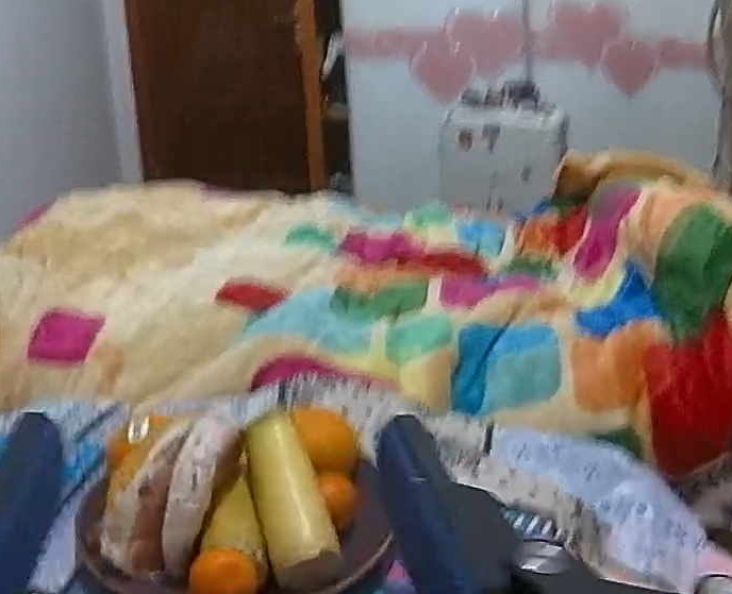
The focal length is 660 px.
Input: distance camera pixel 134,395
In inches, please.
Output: 25.5 inches
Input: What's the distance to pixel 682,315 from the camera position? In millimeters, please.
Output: 708 millimeters
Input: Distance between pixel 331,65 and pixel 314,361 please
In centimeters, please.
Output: 169.1 centimeters
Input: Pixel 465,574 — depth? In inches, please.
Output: 3.0 inches
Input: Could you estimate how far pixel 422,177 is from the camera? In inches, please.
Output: 85.6 inches
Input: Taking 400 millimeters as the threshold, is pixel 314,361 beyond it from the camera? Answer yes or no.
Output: yes
